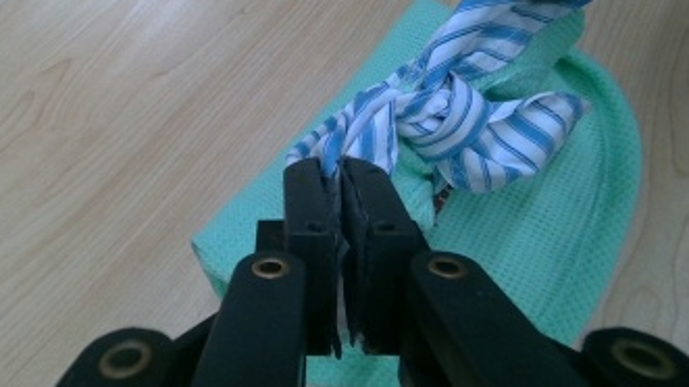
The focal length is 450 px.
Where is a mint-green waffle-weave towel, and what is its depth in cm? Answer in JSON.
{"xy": [542, 227], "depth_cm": 17.5}
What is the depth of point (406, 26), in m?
0.221
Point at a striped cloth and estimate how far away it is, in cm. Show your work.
Location: (490, 142)
Edges: (423, 51), (534, 172)
Apparent span = √((534 − 423)² + (172 − 51)²) = 164 px
Actual span ≈ 4.5 cm
Distance from the camera = focal length × actual span / apparent span = 450 × 4.5 / 164 = 12.3 cm
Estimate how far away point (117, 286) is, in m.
0.183
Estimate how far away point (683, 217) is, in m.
0.175
